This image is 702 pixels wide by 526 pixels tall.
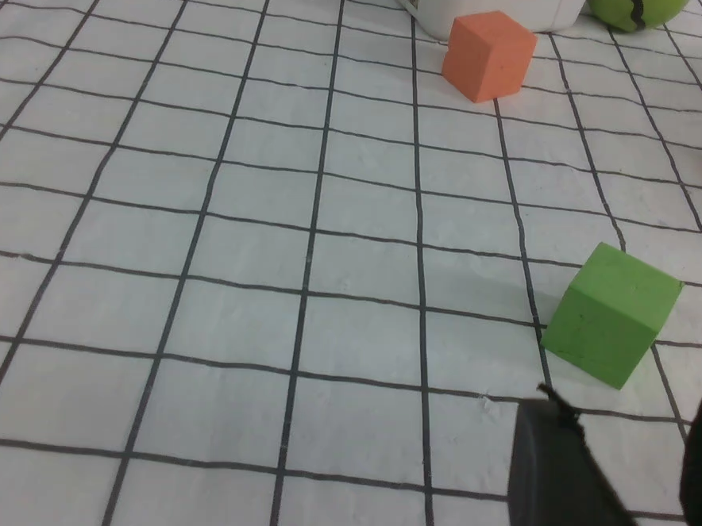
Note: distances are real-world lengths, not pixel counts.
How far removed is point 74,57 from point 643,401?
1.126 feet

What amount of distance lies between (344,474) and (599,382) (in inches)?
4.51

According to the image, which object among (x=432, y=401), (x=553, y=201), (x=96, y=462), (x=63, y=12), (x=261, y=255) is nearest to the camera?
(x=96, y=462)

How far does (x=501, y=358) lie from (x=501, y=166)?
139 mm

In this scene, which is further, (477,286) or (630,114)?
(630,114)

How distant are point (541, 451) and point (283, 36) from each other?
1.341 feet

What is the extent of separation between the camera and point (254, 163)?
359mm

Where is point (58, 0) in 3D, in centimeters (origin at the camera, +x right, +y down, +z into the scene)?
(-18.4, -16.5, 45.5)

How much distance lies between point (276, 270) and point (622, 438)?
0.498 feet

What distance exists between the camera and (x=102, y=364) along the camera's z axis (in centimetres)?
25.7

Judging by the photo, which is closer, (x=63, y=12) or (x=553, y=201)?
(x=553, y=201)

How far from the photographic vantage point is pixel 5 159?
13.11 inches

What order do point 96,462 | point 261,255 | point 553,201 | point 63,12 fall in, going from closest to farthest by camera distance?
1. point 96,462
2. point 261,255
3. point 553,201
4. point 63,12

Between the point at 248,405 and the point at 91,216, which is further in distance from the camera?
the point at 91,216

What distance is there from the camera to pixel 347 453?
0.246m

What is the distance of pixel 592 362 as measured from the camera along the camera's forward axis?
28.3 centimetres

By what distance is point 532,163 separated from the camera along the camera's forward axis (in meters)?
0.398

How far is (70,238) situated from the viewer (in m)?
0.302

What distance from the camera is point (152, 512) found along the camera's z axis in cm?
22.0

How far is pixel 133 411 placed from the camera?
0.245 m

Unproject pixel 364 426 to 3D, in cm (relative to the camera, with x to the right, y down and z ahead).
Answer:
(0.5, 5.8, 25.5)

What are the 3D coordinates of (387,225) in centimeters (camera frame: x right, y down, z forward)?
(1.8, -1.8, 33.9)

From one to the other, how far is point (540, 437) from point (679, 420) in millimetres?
208
